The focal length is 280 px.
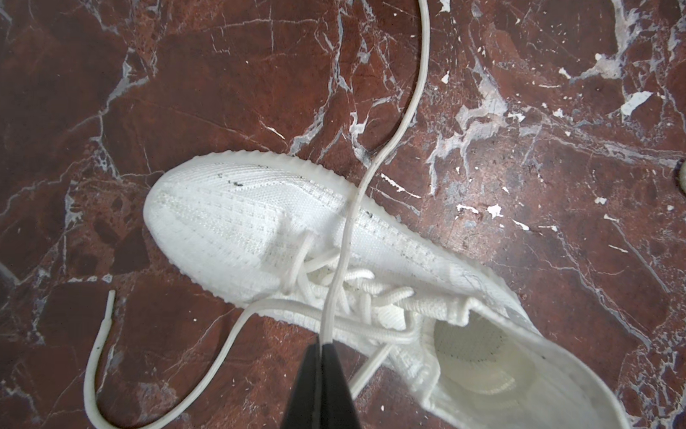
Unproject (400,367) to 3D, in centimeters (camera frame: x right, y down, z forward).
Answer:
(2.5, 6.5, 13.5)

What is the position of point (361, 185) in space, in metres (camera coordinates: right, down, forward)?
(0.011, -0.018, 0.187)

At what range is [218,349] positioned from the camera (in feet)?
0.620

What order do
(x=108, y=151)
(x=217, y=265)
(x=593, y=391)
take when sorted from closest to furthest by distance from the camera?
(x=593, y=391), (x=217, y=265), (x=108, y=151)

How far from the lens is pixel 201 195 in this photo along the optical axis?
0.155m

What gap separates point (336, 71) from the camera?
19.2 cm

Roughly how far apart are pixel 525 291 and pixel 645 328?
0.318ft

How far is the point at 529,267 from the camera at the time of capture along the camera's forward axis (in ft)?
0.713

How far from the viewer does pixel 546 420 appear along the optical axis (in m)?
0.128

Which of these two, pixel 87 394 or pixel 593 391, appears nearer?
pixel 593 391

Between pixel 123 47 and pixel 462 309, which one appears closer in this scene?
pixel 462 309

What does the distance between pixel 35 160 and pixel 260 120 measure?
148 mm

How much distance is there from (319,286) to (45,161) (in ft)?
0.637

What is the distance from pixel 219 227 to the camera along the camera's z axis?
161mm

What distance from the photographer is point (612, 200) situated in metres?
0.224

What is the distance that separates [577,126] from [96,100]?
0.337 m

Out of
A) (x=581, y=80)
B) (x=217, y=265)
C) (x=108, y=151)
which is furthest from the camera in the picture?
(x=581, y=80)

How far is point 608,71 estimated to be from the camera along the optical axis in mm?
220

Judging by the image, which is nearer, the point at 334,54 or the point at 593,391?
the point at 593,391

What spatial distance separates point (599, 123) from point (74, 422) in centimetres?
41.3

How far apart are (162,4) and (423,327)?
24.2cm

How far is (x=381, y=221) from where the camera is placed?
0.171 metres

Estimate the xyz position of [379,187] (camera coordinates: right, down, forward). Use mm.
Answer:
(25, -18, 200)
